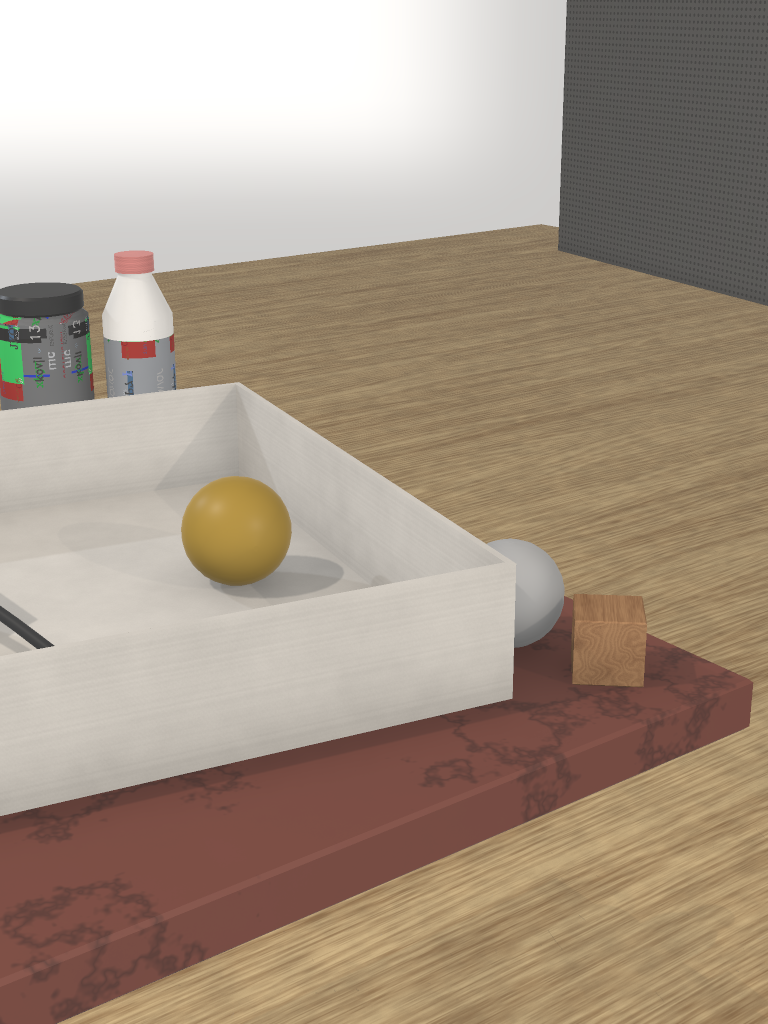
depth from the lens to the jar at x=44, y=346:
1.12 m
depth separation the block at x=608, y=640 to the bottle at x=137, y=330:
0.36 m
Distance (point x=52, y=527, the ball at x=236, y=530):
0.19 m
